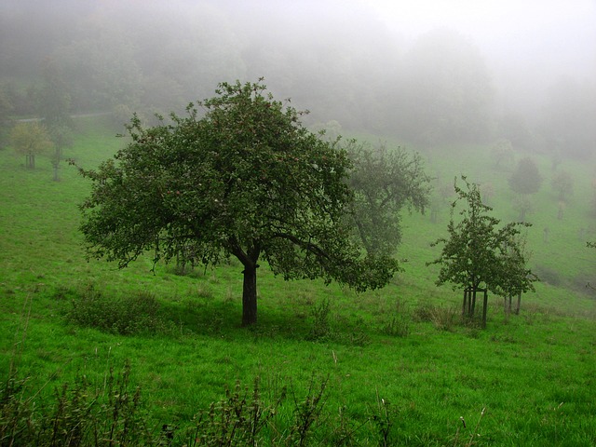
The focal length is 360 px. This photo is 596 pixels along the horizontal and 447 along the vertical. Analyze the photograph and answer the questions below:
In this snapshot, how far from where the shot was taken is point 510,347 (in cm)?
1725

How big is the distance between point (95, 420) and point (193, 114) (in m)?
15.7

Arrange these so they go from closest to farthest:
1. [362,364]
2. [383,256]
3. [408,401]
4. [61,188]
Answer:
[408,401], [362,364], [383,256], [61,188]

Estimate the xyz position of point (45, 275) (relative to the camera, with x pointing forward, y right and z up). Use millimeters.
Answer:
(20828, -14618, -2988)

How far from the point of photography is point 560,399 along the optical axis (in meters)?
9.62

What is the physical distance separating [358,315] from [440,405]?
1260 cm

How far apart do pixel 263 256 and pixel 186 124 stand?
7.01 metres

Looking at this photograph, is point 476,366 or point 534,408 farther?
point 476,366

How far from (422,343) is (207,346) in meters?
9.53

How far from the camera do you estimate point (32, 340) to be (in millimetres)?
10961

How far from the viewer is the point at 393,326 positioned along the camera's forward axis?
1767 centimetres

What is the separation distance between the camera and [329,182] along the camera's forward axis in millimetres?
15766

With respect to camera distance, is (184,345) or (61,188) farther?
(61,188)

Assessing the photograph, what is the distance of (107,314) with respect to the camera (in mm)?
13742

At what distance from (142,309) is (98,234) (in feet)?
12.3

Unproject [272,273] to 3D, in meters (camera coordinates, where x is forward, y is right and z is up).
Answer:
(33.25, -2.36, -4.60)

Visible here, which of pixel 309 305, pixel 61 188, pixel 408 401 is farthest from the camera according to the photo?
pixel 61 188

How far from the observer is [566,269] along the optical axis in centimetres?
6700

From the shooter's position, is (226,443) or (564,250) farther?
(564,250)

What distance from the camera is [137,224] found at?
14.5m

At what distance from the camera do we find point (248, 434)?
3.98 m

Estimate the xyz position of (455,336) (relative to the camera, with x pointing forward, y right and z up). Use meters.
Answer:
(18.23, 7.99, -5.73)

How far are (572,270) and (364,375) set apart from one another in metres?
74.7
